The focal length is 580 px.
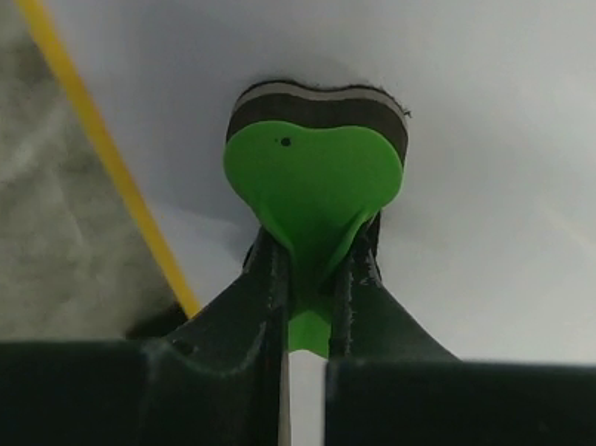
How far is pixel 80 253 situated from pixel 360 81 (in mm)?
112

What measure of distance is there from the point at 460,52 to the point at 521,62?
1.3 centimetres

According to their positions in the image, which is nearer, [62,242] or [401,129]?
[401,129]

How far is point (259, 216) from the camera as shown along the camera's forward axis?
0.416 ft

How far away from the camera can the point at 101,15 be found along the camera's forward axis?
0.128 metres

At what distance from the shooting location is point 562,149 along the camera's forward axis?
0.126m

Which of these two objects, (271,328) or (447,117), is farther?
(447,117)

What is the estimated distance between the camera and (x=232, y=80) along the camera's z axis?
131 mm

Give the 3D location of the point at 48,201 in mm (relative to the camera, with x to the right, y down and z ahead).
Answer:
(-73, -7, 176)

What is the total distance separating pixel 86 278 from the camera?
7.70 inches

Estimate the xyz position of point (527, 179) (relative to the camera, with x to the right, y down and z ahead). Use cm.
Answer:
(5.5, -1.0, 13.4)

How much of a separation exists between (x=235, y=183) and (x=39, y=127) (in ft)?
0.241

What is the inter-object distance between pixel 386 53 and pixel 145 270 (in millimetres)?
123

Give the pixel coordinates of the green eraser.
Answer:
[314,173]

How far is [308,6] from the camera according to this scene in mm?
116

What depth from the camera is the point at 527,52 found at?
0.370ft

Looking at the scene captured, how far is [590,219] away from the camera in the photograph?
0.139 m
